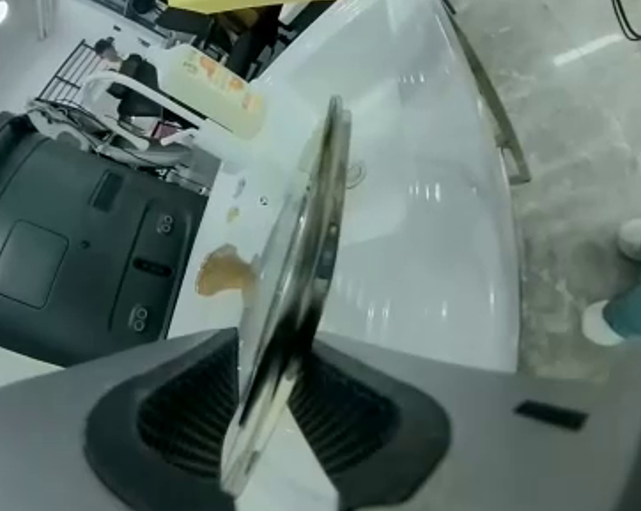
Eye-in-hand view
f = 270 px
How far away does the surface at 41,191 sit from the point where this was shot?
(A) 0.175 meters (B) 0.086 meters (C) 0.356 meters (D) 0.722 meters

C

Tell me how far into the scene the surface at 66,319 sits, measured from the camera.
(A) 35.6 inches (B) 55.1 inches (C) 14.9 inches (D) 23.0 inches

C

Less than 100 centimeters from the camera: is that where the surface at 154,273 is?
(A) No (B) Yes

B

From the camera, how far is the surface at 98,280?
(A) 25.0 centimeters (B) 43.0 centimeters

B

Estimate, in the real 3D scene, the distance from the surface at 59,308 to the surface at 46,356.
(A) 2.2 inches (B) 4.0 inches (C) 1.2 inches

B

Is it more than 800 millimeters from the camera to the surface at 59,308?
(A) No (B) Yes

A

